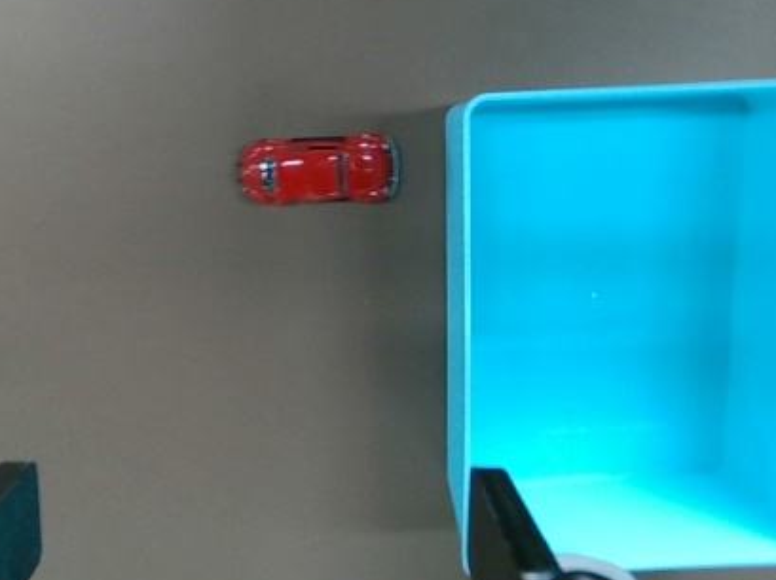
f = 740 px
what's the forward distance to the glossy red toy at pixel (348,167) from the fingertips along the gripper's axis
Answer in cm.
34.2 cm.
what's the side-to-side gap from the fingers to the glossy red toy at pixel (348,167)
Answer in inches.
Right 1.6 in.
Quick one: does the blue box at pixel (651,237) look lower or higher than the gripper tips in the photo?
Higher.
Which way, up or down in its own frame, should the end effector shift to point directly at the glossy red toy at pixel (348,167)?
Up.
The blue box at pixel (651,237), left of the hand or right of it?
Right.
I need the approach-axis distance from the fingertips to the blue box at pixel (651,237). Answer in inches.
14.1 in.
